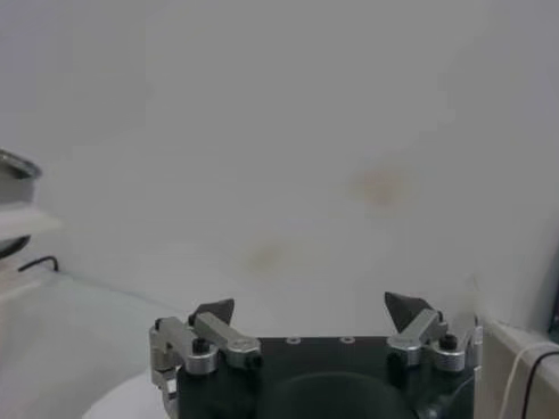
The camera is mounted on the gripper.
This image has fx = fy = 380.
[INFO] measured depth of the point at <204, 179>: 66.1 centimeters
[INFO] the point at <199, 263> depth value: 67.5 centimeters
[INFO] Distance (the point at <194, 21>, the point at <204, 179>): 26.6 centimeters
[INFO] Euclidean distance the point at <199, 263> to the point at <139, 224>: 12.8 centimeters
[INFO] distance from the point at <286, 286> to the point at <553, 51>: 59.4 centimeters
